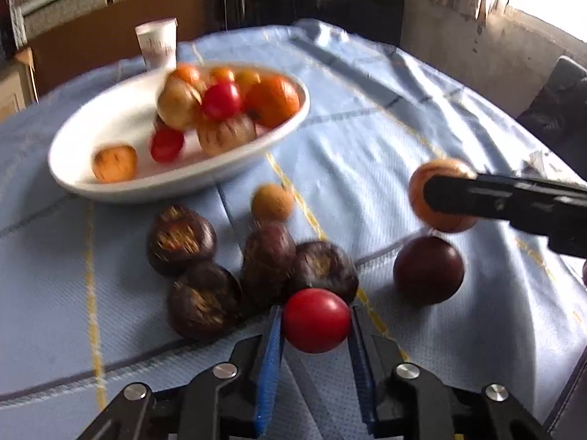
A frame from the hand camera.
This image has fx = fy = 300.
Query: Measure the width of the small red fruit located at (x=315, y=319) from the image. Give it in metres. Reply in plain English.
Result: A grasp on the small red fruit located at (x=315, y=319) requires a jaw opening of about 0.027 m.
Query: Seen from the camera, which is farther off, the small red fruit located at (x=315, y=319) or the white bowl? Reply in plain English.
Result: Depth comparison of the small red fruit located at (x=315, y=319) and the white bowl: the farther is the white bowl.
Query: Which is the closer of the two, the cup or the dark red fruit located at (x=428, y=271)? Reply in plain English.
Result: Weighing the cup against the dark red fruit located at (x=428, y=271) for camera distance, the nearer is the dark red fruit.
